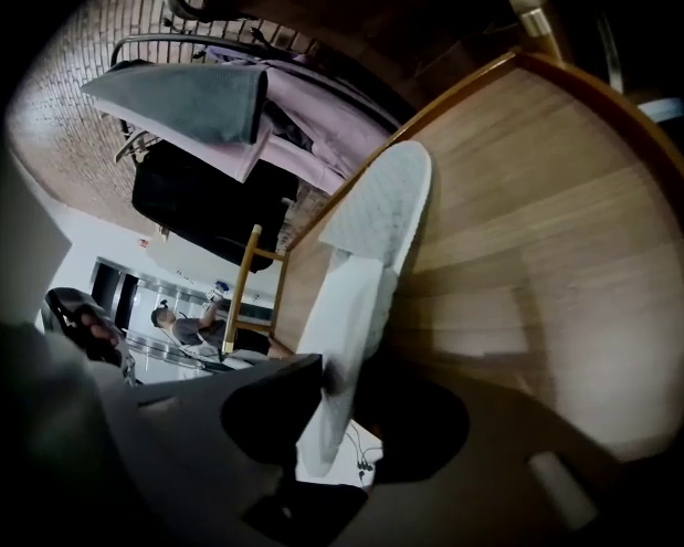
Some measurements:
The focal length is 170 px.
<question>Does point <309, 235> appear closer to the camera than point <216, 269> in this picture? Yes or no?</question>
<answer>yes</answer>
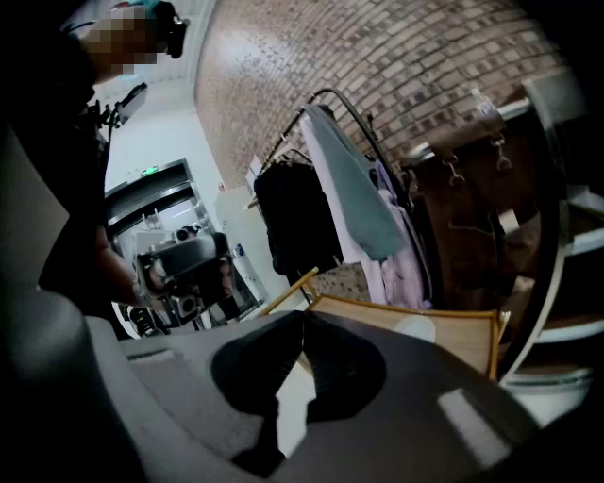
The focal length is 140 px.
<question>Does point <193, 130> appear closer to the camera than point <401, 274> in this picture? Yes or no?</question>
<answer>no</answer>
